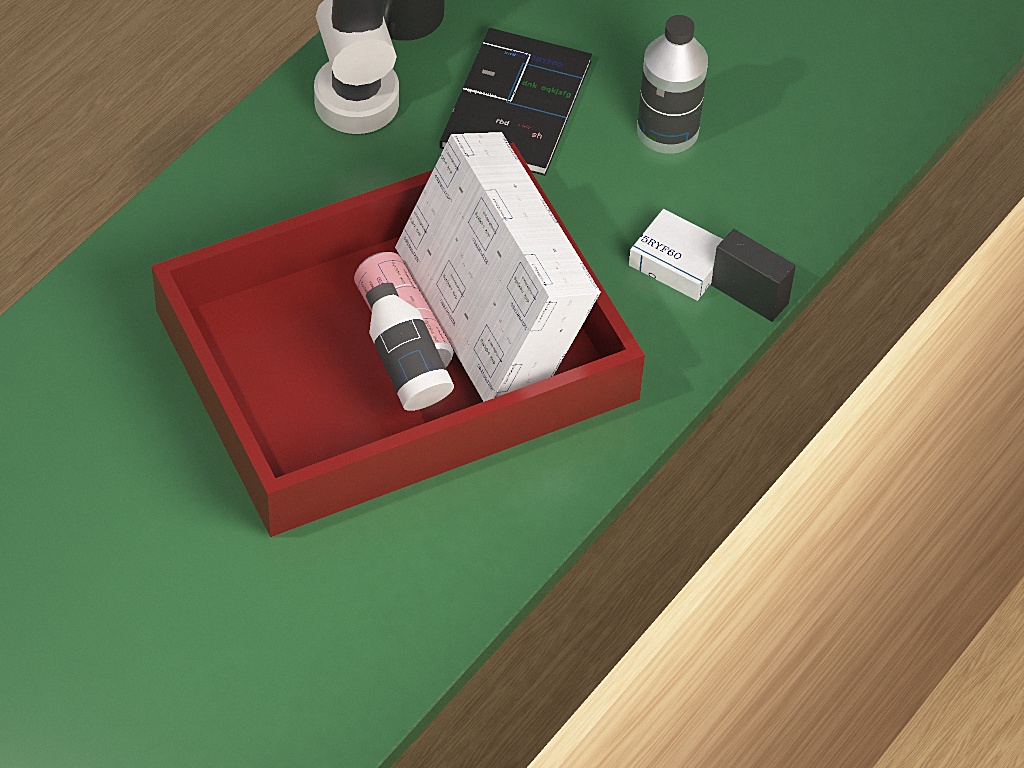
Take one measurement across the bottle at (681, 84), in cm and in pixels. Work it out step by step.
Physical size ≈ 6.5 cm
Endpoints: (642, 80), (704, 87)
Size in pixels = sqrt((704 - 642)^2 + (87 - 80)^2) = 62 px
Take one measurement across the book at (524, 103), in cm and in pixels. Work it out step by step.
Physical size ≈ 12.0 cm
Endpoints: (466, 80), (566, 121)
Size in pixels = sqrt((566 - 466)^2 + (121 - 80)^2) = 108 px
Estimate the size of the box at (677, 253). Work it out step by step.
Physical size ≈ 8.3 cm
Endpoints: (642, 235), (712, 271)
Size in pixels = sqrt((712 - 642)^2 + (271 - 235)^2) = 79 px
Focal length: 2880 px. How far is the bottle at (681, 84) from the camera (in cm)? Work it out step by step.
Depth = focal length * physical size / size in pixels = 2880 * 6.5 / 62 = 301.9 cm
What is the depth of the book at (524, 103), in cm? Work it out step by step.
Depth = focal length * physical size / size in pixels = 2880 * 12.0 / 108 = 320.0 cm
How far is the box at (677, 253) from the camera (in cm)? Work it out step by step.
Depth = focal length * physical size / size in pixels = 2880 * 8.3 / 79 = 302.6 cm
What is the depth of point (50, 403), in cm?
285.8
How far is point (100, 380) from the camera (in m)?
2.877
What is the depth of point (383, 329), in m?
2.804
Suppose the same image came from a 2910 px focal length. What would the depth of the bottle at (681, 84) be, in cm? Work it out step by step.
Depth = focal length * physical size / size in pixels = 2910 * 6.5 / 62 = 305.1 cm
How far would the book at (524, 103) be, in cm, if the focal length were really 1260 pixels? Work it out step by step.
Depth = focal length * physical size / size in pixels = 1260 * 12.0 / 108 = 140.0 cm
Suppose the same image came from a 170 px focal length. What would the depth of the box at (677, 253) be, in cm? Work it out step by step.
Depth = focal length * physical size / size in pixels = 170 * 8.3 / 79 = 17.9 cm
